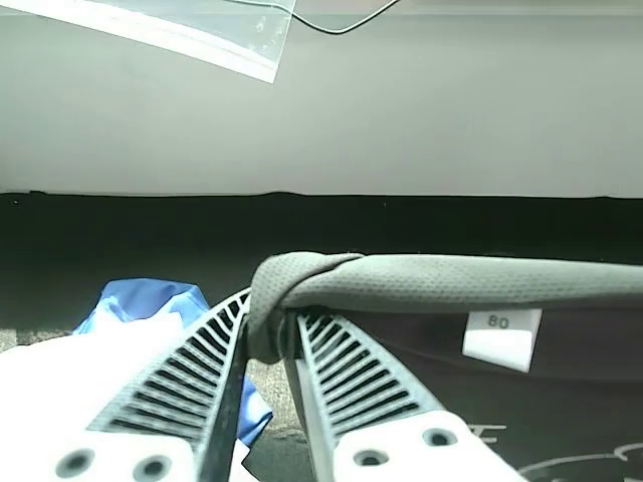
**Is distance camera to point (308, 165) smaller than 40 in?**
yes

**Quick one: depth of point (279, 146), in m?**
0.618 m

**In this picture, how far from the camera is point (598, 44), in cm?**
52.0 cm

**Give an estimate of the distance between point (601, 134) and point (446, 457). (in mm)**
620 mm

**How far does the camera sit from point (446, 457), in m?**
0.072 m

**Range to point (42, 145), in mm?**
651 mm

